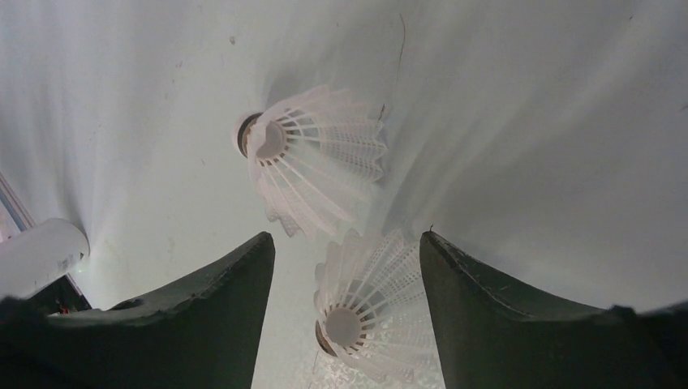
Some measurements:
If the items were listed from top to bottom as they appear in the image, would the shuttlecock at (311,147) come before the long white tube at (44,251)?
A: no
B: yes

B: yes

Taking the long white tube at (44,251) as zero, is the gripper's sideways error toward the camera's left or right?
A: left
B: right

B: right

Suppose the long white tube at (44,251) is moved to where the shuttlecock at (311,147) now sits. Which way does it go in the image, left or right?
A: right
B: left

A: right

